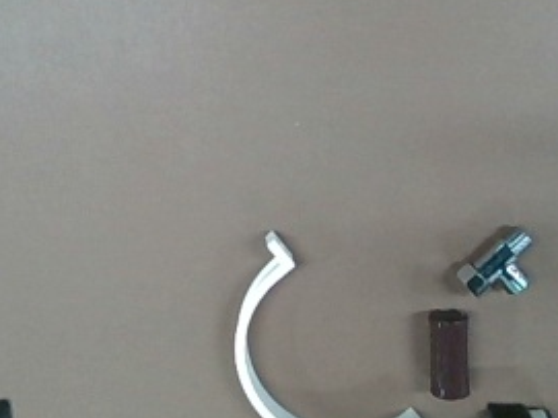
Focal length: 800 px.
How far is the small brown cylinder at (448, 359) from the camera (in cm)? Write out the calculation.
Actual size: about 6.6 cm
Opposite edges: (447, 309), (450, 398)
Size in the image = sqrt((450 - 447)^2 + (398 - 309)^2) = 89 px
Depth = focal length * actual size / size in the image = 800 * 6.6 / 89 = 59.3 cm
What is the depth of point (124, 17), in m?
0.58
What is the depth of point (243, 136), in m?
0.59
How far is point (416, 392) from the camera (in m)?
0.61
